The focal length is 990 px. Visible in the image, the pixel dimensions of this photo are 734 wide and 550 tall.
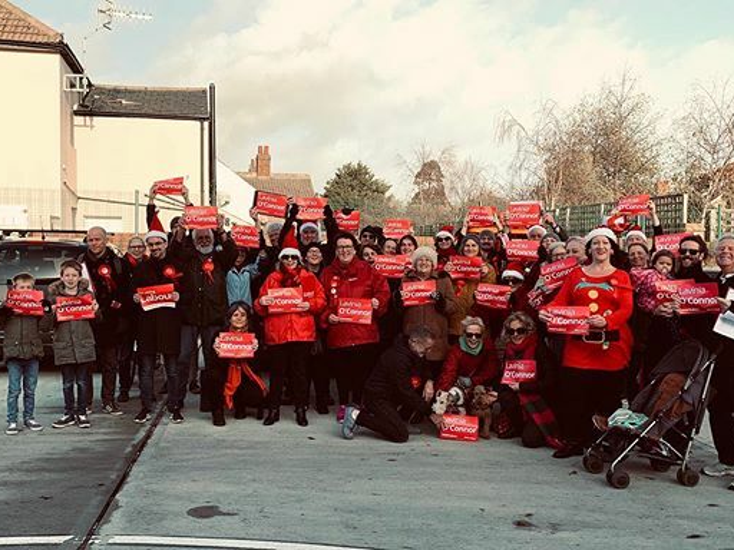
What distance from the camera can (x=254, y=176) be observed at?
7893cm

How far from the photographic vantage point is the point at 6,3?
3625cm

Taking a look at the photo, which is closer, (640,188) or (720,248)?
(720,248)

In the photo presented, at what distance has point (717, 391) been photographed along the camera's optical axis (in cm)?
753

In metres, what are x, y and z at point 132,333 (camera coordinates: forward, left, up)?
(10.99, 2.57, -0.64)

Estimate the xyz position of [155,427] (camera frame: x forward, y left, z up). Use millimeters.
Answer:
(9621, 2030, -1467)

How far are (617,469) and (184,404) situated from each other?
5.30 metres

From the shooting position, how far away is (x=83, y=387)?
32.3 ft

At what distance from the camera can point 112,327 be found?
10.6m

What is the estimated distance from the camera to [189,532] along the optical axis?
598 cm

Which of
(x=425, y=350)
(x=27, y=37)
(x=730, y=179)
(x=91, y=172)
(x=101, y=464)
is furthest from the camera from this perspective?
(x=91, y=172)

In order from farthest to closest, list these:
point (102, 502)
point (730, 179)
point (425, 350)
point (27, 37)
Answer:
point (27, 37), point (730, 179), point (425, 350), point (102, 502)

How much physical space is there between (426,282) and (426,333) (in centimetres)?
71

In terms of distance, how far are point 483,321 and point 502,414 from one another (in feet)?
3.77

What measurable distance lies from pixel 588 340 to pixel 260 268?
4.61 m

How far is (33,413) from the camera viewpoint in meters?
10.3

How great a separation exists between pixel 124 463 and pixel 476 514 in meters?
3.07

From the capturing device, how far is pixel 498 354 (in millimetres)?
9661

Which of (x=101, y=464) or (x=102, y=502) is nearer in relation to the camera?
(x=102, y=502)

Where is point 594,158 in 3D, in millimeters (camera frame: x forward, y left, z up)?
(28905, -6647, 3419)

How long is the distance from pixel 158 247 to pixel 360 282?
2.12 meters

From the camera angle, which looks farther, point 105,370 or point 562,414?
point 105,370

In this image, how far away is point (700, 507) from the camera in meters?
6.73
